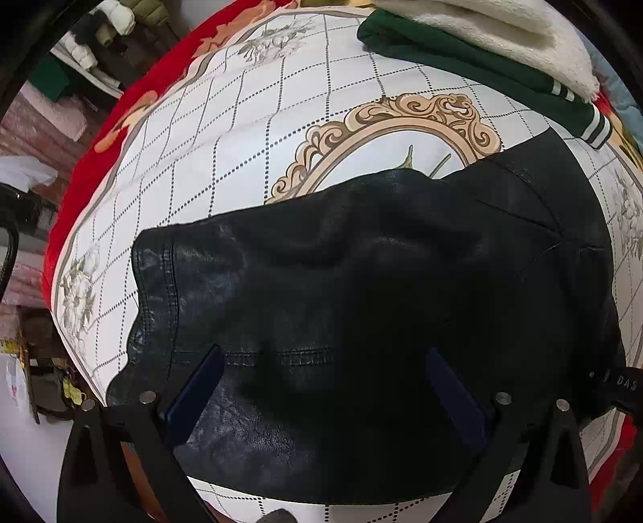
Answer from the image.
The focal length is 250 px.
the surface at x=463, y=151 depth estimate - 179 millimeters.
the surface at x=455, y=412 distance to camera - 71 millimeters.
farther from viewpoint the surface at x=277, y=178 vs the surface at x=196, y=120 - The surface at x=196, y=120.
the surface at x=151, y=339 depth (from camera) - 176 millimeters.
